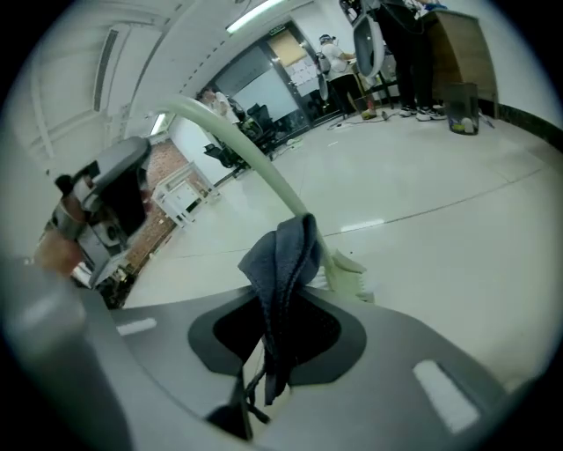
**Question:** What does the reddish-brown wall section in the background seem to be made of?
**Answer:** It seems to be made of bricks.

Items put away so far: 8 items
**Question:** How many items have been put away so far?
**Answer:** 8 items

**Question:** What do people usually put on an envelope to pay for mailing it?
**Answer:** A postage stamp

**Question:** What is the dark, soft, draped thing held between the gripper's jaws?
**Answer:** A piece of cloth

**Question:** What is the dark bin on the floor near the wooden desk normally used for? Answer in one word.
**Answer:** Trash

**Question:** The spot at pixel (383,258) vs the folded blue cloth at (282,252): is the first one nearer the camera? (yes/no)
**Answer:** no

